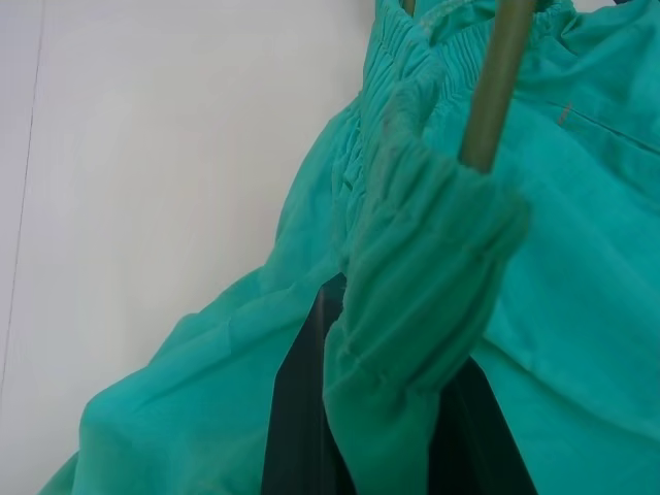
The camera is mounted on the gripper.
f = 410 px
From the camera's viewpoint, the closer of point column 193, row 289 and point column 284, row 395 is point column 284, row 395.
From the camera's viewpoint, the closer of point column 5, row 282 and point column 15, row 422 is point column 15, row 422.
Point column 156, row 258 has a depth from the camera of 221 millimeters.
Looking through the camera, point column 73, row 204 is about 253 millimeters away.
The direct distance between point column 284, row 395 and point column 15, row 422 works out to 221 millimeters.
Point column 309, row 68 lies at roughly 241 millimeters from the camera.
